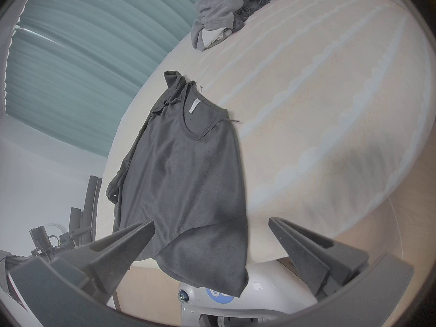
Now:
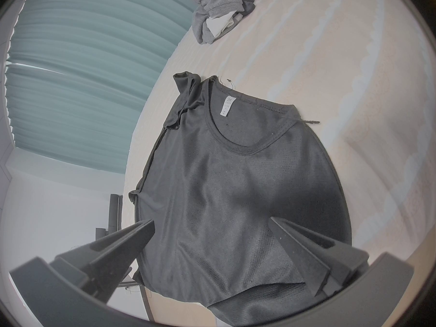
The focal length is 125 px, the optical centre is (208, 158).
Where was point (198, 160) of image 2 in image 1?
[167, 142]
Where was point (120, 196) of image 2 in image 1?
[100, 179]
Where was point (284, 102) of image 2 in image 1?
[225, 107]
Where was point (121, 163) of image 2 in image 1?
[106, 146]
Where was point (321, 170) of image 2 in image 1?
[233, 151]
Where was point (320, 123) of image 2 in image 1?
[242, 122]
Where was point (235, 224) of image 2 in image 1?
[179, 186]
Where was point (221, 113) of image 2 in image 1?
[189, 111]
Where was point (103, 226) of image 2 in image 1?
[78, 206]
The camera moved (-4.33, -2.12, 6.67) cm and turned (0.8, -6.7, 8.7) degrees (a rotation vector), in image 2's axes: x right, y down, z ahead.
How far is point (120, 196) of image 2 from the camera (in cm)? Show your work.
Same point in image 1: (100, 179)
Lens distortion: too large to triangulate
Depth ≈ 203.1 cm
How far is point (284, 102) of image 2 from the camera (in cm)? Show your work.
Same point in image 1: (225, 107)
Lens distortion: too large to triangulate
Depth ≈ 11.3 cm
